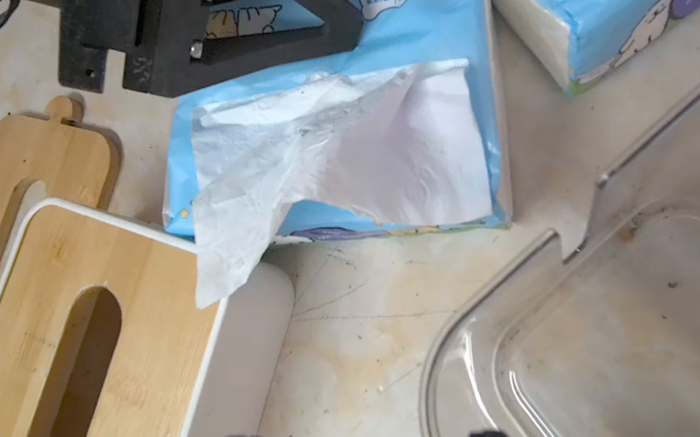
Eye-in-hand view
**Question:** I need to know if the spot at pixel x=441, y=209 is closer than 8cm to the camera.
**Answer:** No

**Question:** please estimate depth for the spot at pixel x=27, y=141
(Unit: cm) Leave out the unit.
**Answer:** 32.9

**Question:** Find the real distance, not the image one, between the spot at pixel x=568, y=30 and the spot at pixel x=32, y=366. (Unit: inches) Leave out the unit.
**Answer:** 9.9

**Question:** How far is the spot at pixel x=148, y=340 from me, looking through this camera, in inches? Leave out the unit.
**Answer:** 8.3

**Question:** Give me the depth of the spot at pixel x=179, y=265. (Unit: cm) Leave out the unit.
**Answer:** 21.0

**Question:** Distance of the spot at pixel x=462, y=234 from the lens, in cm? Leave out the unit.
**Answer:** 23.1

